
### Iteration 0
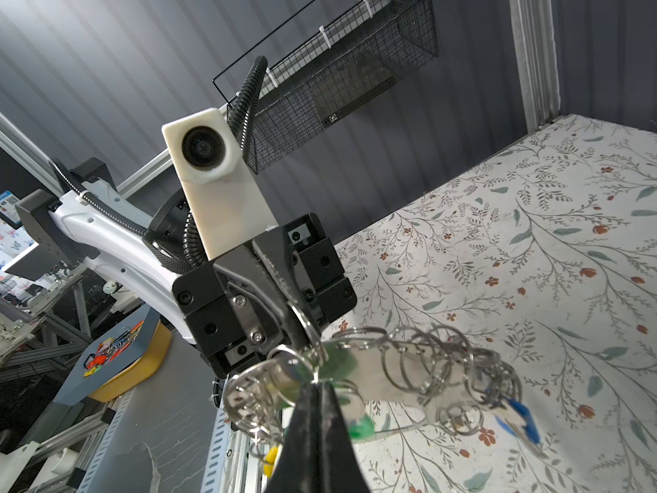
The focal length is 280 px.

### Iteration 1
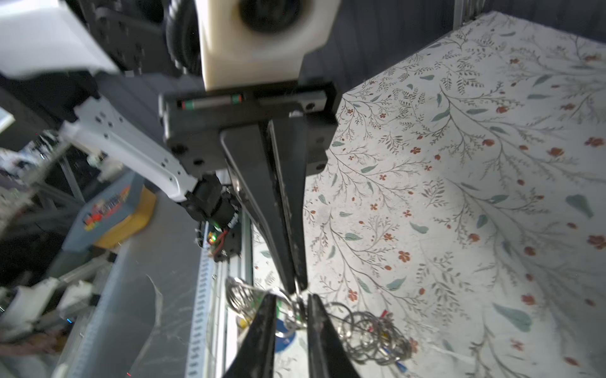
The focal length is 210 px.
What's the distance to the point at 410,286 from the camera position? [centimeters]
29.9 cm
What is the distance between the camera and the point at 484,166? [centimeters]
33.9 cm
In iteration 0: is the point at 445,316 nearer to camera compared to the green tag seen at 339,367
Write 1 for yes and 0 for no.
0
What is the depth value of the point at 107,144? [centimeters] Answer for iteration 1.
32.8 cm
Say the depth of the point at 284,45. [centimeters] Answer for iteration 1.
6.7 cm
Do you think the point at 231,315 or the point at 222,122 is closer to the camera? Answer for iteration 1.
The point at 222,122
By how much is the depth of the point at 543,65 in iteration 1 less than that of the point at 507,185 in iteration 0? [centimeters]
15.9 cm
